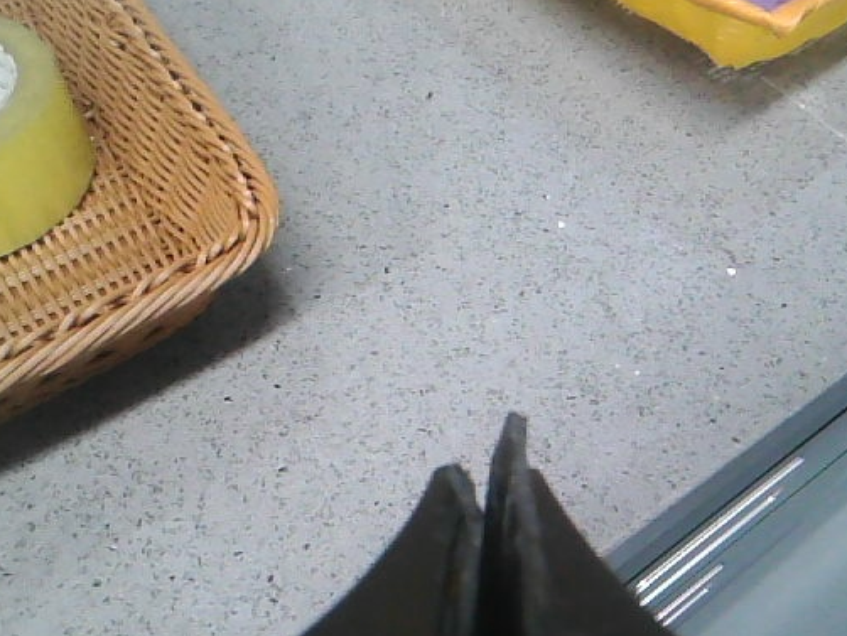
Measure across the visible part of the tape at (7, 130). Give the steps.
Real size ≈ 9.6 cm
Edges: (25, 27), (25, 245)
Size in pixels = 245 - 27 = 218 px
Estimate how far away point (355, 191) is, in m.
0.400
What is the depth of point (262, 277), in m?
0.370
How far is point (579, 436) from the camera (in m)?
0.327
